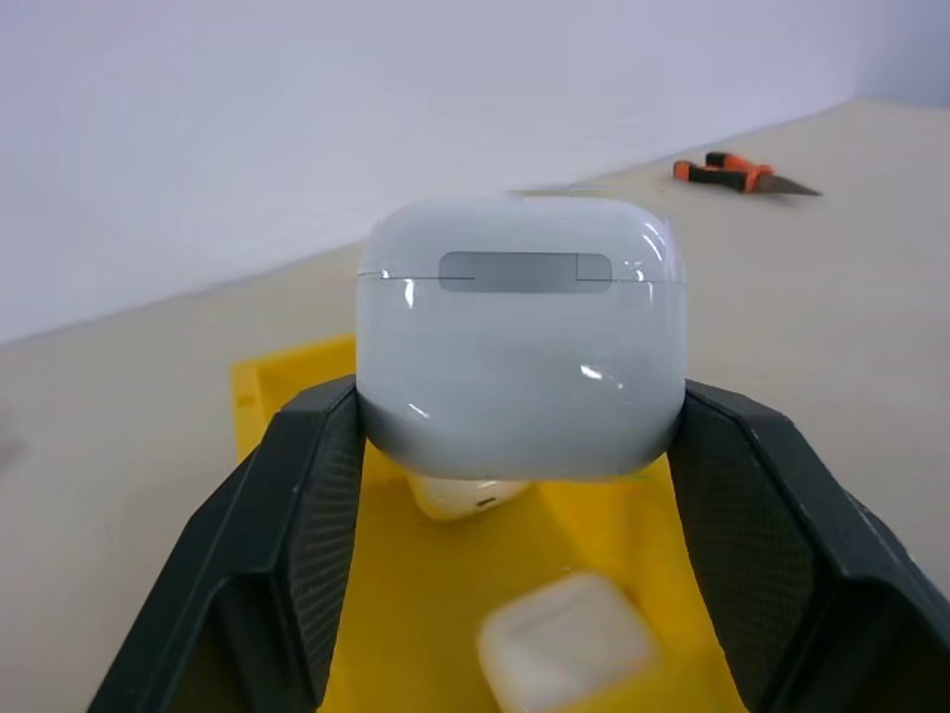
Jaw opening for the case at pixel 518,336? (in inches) 2.0 in
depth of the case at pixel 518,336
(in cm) 8.8 cm
